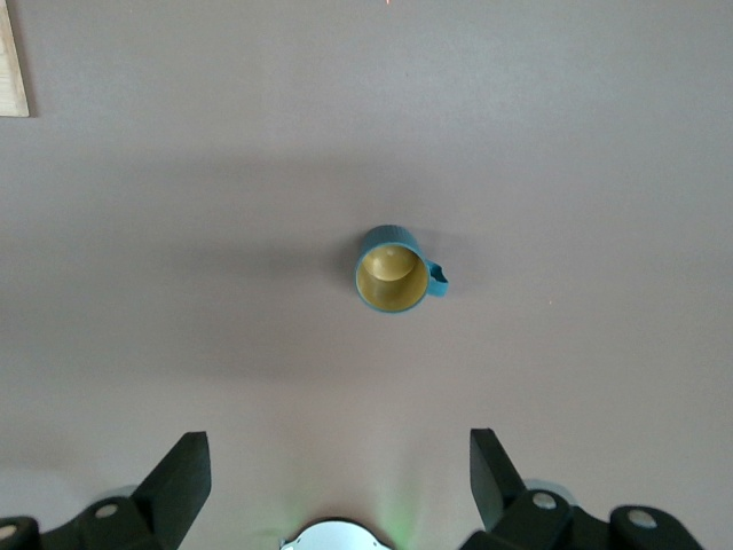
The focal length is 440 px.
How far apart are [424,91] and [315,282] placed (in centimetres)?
26.7

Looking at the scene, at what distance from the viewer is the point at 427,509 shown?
0.707 meters

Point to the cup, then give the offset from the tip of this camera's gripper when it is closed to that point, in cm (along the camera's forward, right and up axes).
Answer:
(396, 270), offset (40.5, 4.6, 6.7)

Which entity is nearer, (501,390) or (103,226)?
(103,226)

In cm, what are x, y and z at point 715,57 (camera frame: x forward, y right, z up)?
(47.7, 37.5, 23.7)

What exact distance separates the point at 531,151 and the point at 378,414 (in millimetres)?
411

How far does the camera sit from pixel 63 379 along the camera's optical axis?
0.643 meters

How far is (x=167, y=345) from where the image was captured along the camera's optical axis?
2.027 feet

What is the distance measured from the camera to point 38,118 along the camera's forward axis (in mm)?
518

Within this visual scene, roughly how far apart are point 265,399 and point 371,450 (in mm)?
179

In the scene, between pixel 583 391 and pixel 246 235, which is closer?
pixel 246 235

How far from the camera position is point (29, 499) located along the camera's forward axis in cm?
72.5

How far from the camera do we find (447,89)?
49.5 centimetres

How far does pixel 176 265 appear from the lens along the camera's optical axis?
0.577 m

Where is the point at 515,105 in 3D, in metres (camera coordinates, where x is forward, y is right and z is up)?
(0.499, 0.166, 0.193)

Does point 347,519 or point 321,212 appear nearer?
point 321,212

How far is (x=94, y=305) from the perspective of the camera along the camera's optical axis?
60.0 cm

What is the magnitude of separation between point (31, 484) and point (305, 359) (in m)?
0.518
